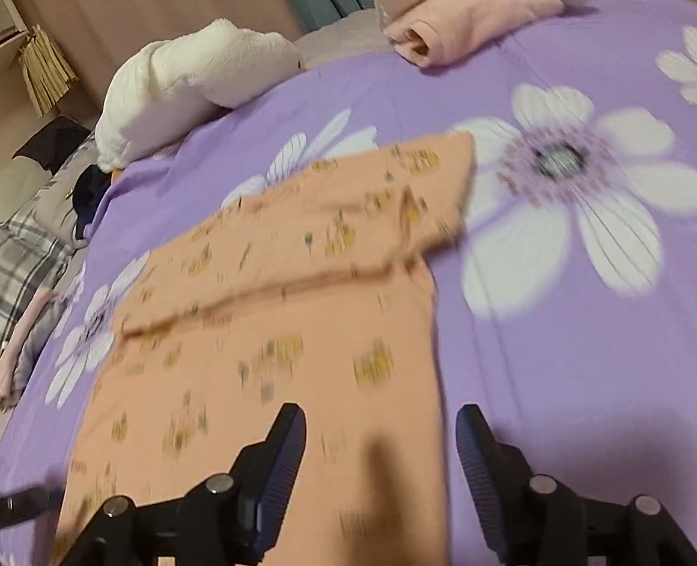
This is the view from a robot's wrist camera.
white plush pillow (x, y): (x=190, y=89)
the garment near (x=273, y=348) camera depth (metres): 0.228
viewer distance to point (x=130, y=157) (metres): 0.607
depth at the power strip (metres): No power strip in view.
